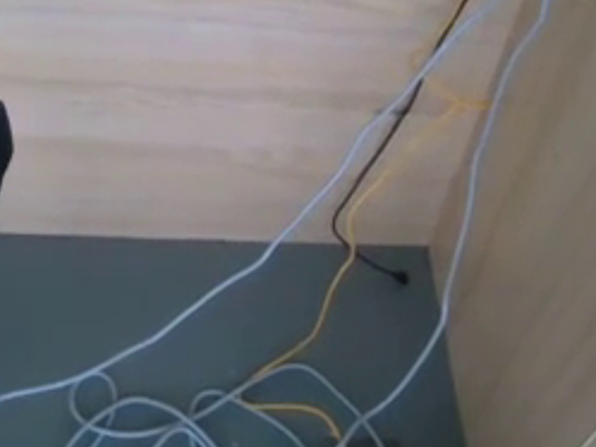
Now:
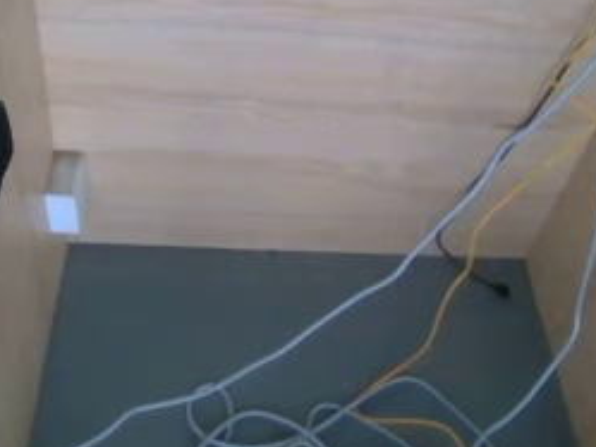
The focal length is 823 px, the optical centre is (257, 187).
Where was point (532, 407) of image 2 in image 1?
[409, 391]
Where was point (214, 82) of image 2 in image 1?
[87, 68]
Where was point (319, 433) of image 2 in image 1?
[199, 420]
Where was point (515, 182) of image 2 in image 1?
[406, 169]
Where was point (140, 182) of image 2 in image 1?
[29, 170]
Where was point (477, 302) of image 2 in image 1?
[371, 289]
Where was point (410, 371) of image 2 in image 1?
[298, 358]
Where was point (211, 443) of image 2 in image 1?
[90, 429]
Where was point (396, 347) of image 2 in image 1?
[286, 334]
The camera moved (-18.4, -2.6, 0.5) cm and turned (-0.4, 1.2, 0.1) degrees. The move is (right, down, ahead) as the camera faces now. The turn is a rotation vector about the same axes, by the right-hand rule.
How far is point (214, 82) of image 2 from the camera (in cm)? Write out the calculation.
Match in image 1: (87, 68)
Lens distortion: small
With the camera's turn undone = (87, 68) rotated by (0.4, -1.2, -0.1) degrees = (69, 62)
Shift in x = 69 − 214 = -145 px
Pixels from centre = 69 − 257 = -188 px
Depth = (focal length × move right − pixels from centre × move ahead) / shift = (823 × (-18.4) − (-188) × 0.5) / (-145) = (-15143.2 − (-94)) / (-145) = -15049.2 / (-145) = 103.8 cm
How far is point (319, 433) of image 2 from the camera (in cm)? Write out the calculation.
Match in image 1: (199, 420)
Lens distortion: small
With the camera's turn undone = (199, 420) rotated by (0.4, -1.2, -0.1) degrees = (182, 414)
Shift in x = 182 − 319 = -137 px
Pixels from centre = 182 − 257 = -75 px
Depth = (focal length × move right − pixels from centre × move ahead) / shift = (823 × (-18.4) − (-75) × 0.5) / (-137) = (-15143.2 − (-37.5)) / (-137) = -15105.7 / (-137) = 110.3 cm
